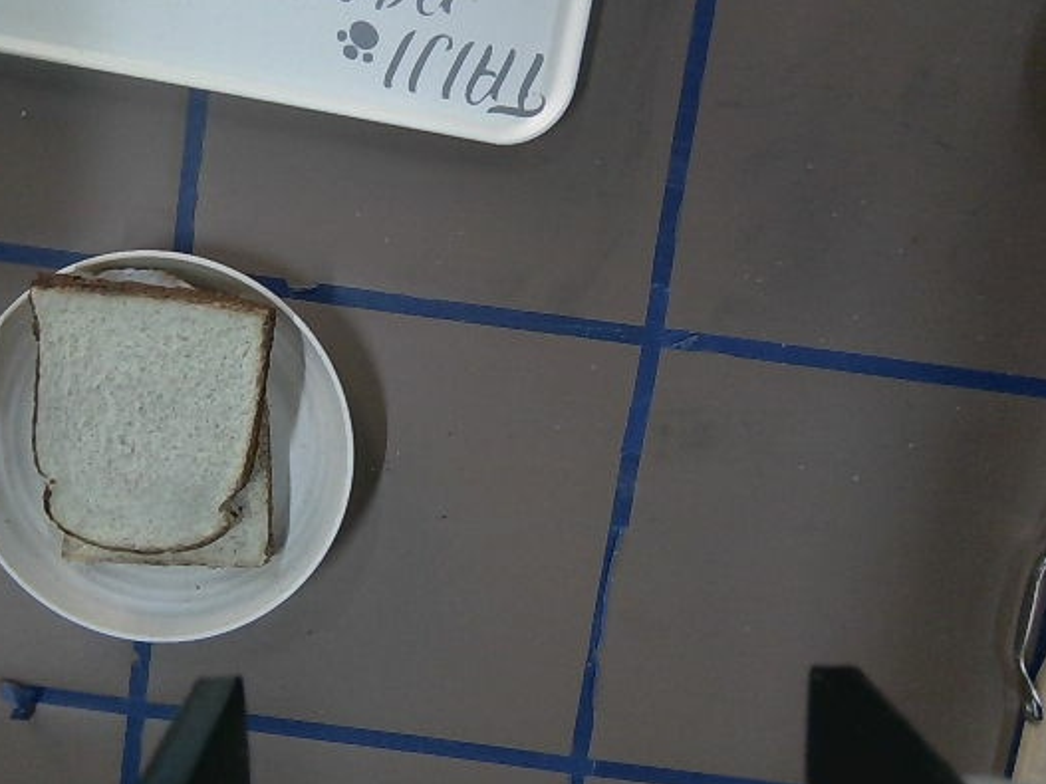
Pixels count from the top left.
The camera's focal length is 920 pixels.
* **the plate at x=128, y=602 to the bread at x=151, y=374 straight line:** 13.3 centimetres
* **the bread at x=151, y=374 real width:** 10.5 centimetres
